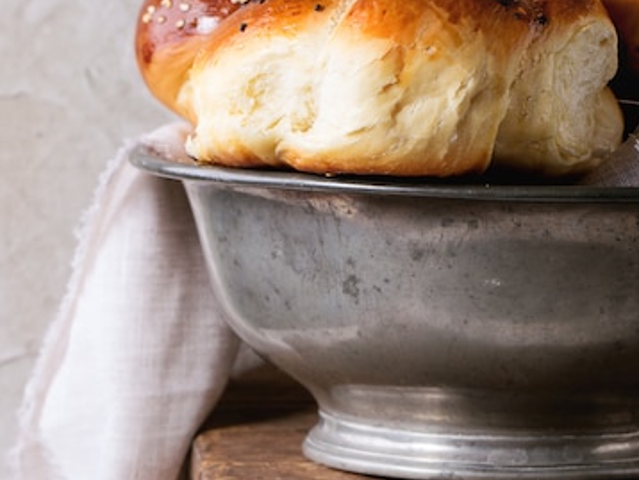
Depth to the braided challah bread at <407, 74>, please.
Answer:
I'd estimate 75.1 centimeters.
